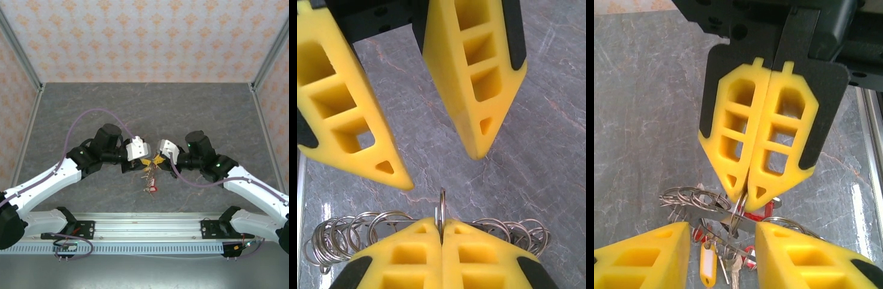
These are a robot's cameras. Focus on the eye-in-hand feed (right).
**If the end effector wanted to touch the keys located at (733, 274), how should it shift along each of its own axes in centimetres? Roughly is fine. Digits only. Use signs: + is right and up and forward.**
(1, -17, 10)

